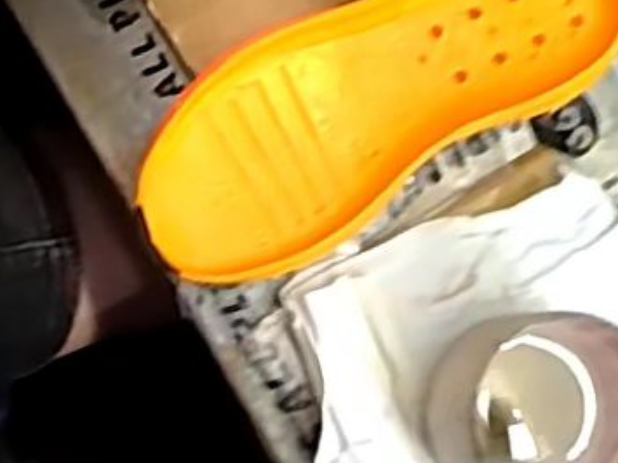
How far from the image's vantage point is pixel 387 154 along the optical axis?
442 millimetres

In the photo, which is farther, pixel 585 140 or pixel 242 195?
pixel 585 140

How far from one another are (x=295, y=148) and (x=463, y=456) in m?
0.148

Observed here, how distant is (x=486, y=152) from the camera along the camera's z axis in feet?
1.547

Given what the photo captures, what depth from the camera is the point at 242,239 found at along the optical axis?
431mm

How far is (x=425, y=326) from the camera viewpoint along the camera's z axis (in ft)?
1.469

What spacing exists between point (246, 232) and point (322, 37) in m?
0.091

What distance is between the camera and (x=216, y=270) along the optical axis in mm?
425

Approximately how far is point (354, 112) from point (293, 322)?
0.095m

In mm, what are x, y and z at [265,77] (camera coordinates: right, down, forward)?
(-19, -67, 437)

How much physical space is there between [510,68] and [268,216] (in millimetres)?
123

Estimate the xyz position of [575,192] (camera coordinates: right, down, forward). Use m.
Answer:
(0.118, -0.018, 0.464)

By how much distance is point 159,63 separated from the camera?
456mm

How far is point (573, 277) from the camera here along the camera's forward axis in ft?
1.504

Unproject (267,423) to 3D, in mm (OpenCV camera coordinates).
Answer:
(-19, 84, 452)

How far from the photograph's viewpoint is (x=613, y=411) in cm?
42.9

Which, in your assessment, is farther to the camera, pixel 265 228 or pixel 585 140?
pixel 585 140

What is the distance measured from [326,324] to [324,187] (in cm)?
5.9

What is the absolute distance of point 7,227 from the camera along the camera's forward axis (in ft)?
1.759
